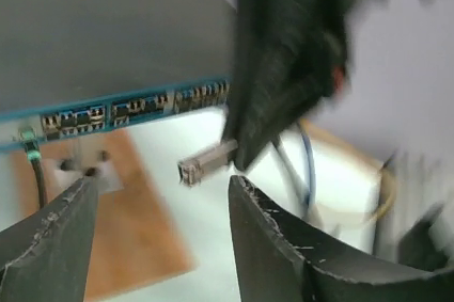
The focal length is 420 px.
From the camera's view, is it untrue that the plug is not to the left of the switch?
no
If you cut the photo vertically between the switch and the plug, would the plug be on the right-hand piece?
yes
